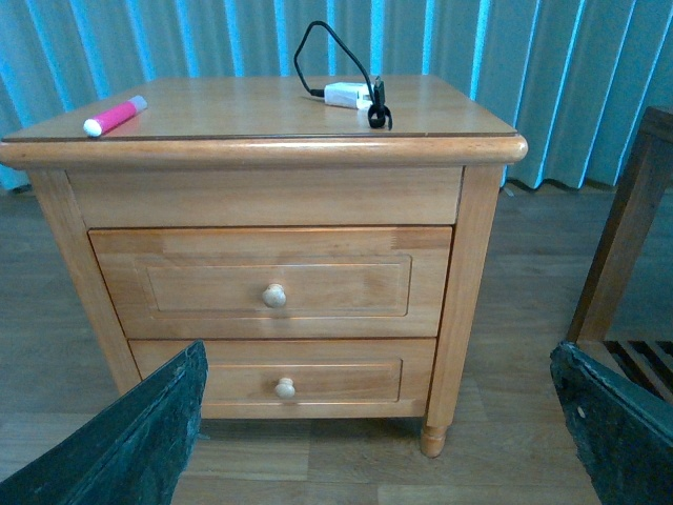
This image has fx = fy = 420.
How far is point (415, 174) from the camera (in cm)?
38.9
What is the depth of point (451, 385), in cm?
54.4
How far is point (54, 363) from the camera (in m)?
0.815
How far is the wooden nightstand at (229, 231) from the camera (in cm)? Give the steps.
Actual size ≈ 45.4 cm
Edge pixels: (38, 199), (481, 275)
Size in the image = sqrt((481 - 38)^2 + (275 - 199)^2) = 449 px
Depth = focal length * actual size / size in the image = 420 * 45.4 / 449 = 42.5 cm
